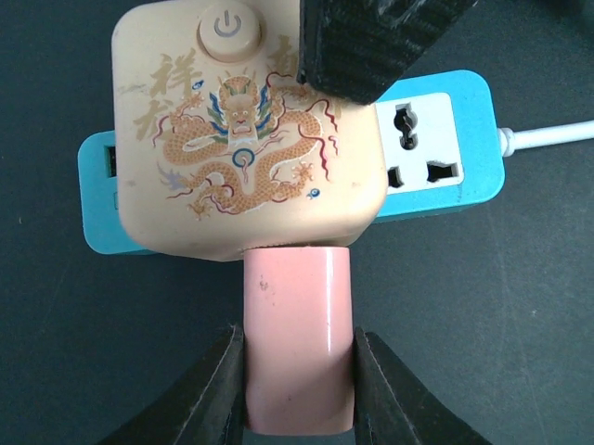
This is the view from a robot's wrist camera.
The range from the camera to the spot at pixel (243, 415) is 0.081 meters.
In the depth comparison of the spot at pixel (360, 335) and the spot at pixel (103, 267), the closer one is the spot at pixel (360, 335).
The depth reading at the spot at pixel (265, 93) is 0.069 meters.
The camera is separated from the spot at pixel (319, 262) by 0.077 meters.
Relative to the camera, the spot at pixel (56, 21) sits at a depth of 0.182 meters.
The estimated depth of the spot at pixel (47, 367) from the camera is 0.170 meters.
